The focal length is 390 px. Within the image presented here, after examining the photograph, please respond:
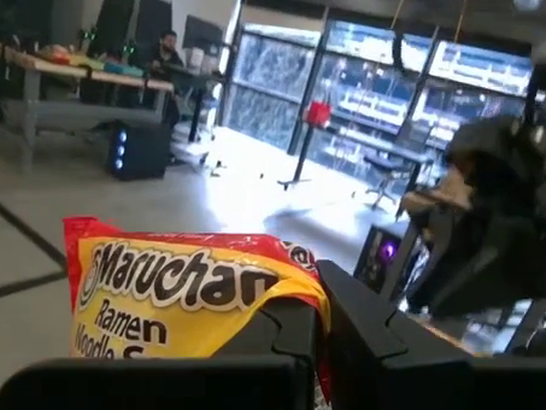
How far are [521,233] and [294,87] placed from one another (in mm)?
4990

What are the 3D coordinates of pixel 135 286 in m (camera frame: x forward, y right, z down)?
(0.104, -0.036, 0.022)

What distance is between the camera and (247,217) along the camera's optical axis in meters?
3.358

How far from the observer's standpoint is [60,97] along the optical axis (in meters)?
3.112

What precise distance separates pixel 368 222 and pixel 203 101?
249.5cm

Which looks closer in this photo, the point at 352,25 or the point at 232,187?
the point at 232,187

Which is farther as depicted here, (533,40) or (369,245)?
(533,40)

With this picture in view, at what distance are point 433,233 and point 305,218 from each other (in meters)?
3.394

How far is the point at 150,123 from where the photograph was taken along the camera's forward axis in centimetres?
345.9

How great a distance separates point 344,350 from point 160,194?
3377 millimetres

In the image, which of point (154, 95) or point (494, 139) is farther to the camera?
point (154, 95)

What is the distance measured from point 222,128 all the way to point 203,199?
2.321 metres

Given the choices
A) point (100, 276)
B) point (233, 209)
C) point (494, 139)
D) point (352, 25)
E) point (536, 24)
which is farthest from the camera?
point (352, 25)

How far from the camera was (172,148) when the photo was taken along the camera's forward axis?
4519 mm

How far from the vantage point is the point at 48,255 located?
82.23 inches

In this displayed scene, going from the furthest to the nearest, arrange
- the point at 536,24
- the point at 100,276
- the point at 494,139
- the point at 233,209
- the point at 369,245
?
the point at 536,24 → the point at 233,209 → the point at 369,245 → the point at 494,139 → the point at 100,276

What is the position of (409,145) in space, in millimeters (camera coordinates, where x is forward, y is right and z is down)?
(4458, 1569, -686)

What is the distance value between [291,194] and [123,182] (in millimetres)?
1743

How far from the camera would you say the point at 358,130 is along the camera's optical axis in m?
4.667

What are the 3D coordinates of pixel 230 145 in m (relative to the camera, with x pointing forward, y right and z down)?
(5.332, -0.567, -0.808)

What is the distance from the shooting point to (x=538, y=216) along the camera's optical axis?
0.240m

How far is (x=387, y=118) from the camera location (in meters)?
4.542

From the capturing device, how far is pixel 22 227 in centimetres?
227.9
